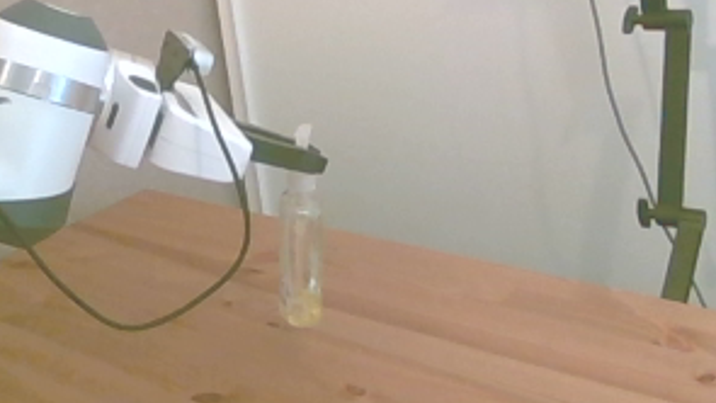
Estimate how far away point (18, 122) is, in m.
0.677
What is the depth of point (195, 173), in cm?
76.2
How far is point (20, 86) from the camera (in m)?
0.678
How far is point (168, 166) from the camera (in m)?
0.759
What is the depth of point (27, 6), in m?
0.703
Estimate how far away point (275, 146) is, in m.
0.858
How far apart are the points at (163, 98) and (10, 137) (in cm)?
14.8
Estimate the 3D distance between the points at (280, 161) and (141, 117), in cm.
16.1
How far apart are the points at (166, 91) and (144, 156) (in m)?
0.077
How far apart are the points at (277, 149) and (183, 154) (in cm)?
12.6
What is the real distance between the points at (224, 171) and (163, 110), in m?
0.068
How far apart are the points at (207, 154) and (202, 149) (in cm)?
0.6
